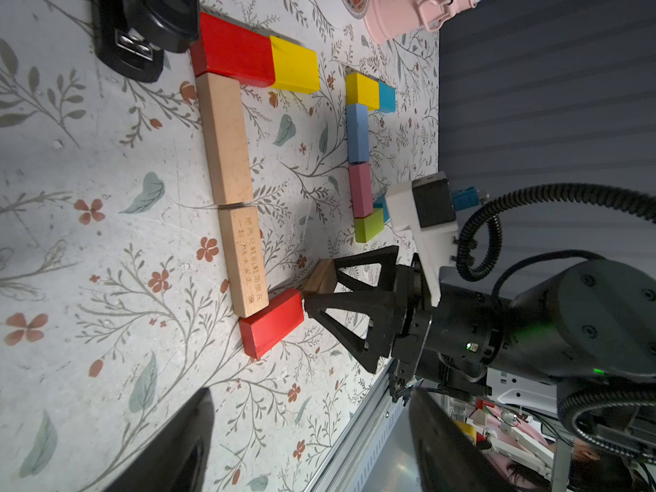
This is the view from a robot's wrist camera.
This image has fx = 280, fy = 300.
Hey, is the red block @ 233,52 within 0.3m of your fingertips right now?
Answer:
yes
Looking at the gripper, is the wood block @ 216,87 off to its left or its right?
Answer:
left
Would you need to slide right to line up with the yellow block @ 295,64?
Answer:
no
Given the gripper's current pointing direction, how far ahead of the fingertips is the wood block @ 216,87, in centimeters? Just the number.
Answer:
13.2
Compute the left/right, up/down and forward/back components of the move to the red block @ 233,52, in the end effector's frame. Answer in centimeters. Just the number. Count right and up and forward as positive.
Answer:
(-5.0, 11.2, 14.9)
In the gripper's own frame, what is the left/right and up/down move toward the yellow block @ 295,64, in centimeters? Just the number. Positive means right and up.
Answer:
(-1.1, 11.0)
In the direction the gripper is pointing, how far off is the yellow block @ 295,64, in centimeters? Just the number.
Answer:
20.1
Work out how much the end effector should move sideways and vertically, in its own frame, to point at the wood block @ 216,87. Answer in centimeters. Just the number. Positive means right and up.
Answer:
(-5.8, 9.3)
